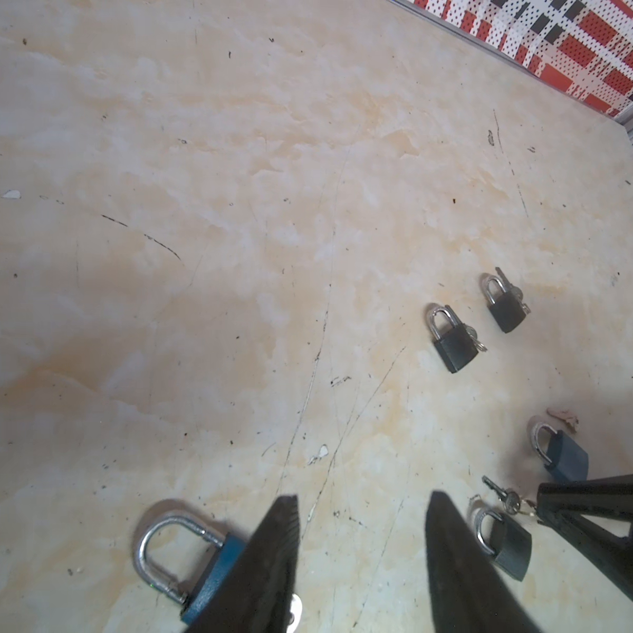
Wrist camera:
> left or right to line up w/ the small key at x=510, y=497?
That's right.
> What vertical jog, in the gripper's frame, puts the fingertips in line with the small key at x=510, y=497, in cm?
The up/down offset of the small key at x=510, y=497 from the tool axis, in the gripper frame, is 16.1 centimetres down.
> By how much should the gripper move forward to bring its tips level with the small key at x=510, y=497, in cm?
Approximately 12.9 centimetres.
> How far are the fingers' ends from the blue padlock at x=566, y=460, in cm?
That's about 28.4 centimetres.
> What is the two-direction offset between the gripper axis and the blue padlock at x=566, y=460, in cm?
It's 17.9 centimetres to the right and 15.5 centimetres down in the gripper's frame.
